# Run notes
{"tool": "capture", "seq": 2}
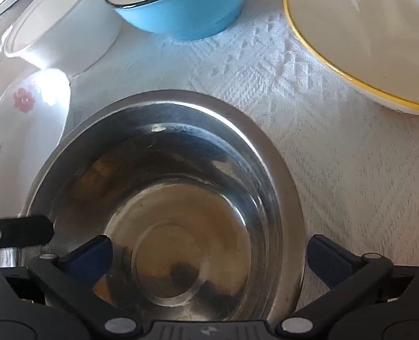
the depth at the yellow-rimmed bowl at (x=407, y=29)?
6.6 in

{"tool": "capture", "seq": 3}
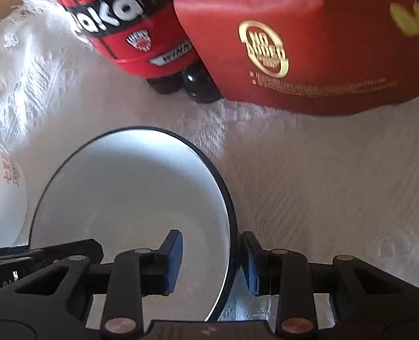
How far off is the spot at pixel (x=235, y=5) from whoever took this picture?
5.1 in

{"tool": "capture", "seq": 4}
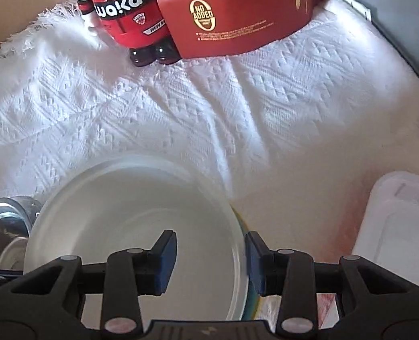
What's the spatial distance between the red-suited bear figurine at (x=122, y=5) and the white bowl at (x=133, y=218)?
10.3 in

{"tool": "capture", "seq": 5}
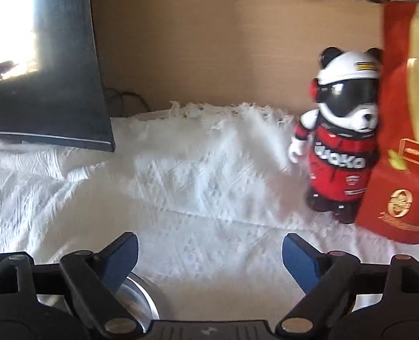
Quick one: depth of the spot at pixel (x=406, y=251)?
13.6 in

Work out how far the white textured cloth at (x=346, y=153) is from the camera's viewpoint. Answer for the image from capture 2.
6.3 in

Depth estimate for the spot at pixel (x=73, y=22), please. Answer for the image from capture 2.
9.4 in

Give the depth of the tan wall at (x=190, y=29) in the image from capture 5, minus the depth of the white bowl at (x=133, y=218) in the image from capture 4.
10.6 in

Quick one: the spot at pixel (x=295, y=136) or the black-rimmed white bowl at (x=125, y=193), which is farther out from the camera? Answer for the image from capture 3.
the spot at pixel (x=295, y=136)

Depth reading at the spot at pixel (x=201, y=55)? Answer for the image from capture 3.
7.4 in

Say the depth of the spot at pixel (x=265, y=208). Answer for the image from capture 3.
7.8 in

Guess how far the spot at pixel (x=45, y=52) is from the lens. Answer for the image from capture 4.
15.7 in

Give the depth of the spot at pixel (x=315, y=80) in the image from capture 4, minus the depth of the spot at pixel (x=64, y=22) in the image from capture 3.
2.4 in

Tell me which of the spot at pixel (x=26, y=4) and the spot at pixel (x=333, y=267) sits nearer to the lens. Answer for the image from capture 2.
the spot at pixel (x=333, y=267)

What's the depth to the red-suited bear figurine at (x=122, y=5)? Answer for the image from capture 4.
11.7 in

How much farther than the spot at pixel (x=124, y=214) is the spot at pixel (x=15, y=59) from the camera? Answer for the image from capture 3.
4.6 in

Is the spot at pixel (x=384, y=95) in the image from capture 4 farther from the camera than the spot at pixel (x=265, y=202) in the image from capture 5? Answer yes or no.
no

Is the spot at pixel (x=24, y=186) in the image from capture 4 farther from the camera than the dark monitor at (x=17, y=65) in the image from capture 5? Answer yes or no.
no

